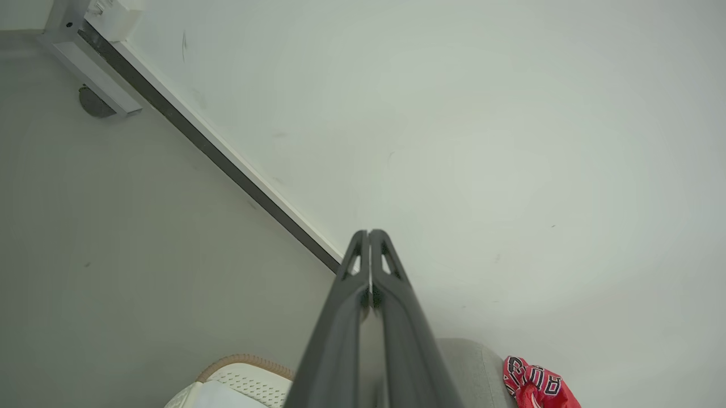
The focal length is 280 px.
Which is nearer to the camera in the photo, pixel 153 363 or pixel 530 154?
pixel 153 363

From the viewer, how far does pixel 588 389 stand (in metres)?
1.063

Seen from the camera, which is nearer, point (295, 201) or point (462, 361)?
point (462, 361)

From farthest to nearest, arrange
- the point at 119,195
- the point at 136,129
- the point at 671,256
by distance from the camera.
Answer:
the point at 671,256, the point at 136,129, the point at 119,195

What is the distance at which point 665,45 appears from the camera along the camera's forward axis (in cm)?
46.8

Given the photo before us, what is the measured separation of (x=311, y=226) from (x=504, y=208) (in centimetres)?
51.5

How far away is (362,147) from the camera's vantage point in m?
0.650

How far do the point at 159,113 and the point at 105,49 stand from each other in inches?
6.35

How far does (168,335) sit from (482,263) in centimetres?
75.6

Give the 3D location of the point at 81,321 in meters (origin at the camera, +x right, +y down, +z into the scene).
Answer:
(-0.408, 0.150, 0.375)

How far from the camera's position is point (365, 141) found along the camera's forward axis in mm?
644

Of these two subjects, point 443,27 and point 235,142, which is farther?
point 235,142

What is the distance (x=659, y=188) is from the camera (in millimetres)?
612

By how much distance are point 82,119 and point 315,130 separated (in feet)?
1.485

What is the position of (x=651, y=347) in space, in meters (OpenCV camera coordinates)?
(0.995, 0.452, 0.895)

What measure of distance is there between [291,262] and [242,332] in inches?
9.36

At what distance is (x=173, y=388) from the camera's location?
0.421m

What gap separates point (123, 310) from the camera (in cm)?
42.1

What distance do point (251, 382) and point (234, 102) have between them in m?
0.576

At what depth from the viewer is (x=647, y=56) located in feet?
1.585

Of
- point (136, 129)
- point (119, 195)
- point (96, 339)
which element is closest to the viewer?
point (96, 339)

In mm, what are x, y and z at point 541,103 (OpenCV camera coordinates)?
(364, -233, 555)

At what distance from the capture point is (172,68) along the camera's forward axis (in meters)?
0.600
